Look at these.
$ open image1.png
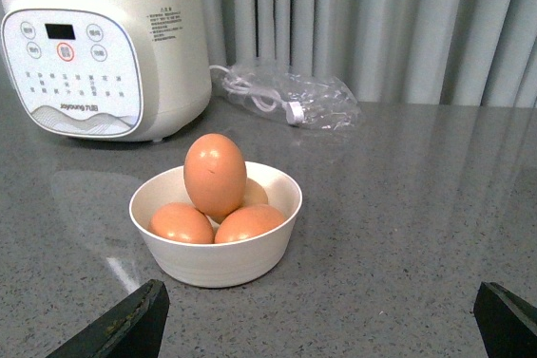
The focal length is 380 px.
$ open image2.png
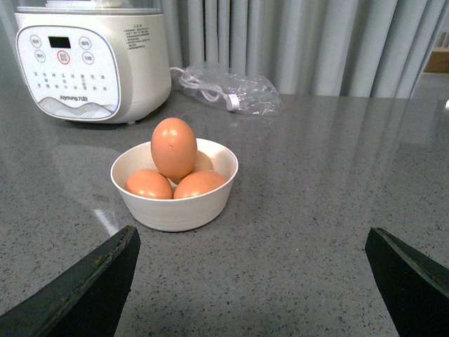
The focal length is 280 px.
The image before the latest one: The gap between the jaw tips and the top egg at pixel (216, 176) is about 15.8 cm.
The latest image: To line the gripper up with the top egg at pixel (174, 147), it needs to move 5.3 cm left.
